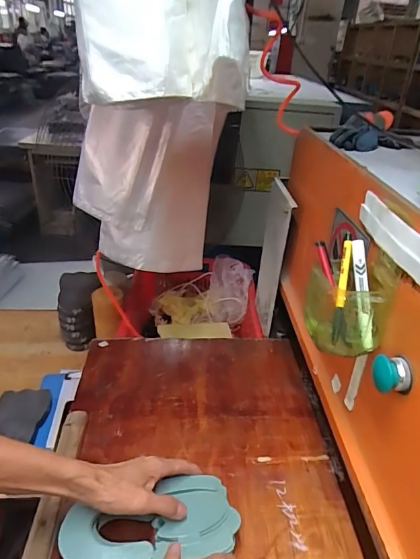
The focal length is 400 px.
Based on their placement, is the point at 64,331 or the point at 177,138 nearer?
the point at 177,138

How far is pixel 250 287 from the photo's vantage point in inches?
45.99

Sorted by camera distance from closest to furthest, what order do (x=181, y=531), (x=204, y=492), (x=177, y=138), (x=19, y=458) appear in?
(x=19, y=458) < (x=181, y=531) < (x=204, y=492) < (x=177, y=138)

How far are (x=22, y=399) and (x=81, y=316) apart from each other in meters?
0.243

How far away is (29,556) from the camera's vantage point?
18.89 inches

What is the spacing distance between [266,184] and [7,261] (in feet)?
5.211

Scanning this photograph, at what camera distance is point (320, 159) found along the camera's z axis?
0.697 metres

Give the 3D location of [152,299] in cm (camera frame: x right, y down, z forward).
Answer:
(-18.6, 6.4, 130.3)

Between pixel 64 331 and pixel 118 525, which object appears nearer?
pixel 118 525

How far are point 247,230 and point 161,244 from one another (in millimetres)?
844

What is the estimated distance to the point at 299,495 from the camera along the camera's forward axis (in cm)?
58.6

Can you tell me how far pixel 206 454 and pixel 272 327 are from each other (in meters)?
0.369

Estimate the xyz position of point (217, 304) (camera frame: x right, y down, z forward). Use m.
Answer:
(0.021, 0.073, 1.203)

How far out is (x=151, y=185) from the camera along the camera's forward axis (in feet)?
2.068

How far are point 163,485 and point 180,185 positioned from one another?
449 millimetres

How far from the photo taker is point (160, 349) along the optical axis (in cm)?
85.6

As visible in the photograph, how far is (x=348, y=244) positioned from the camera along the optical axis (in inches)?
19.35

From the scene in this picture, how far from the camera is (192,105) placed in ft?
2.026

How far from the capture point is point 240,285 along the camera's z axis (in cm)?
114.0

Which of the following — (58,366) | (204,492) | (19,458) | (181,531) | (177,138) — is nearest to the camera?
(19,458)

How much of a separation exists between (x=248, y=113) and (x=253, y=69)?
119.6cm

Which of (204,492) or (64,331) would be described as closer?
(204,492)

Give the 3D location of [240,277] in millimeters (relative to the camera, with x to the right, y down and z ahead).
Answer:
(86, -5, 1133)
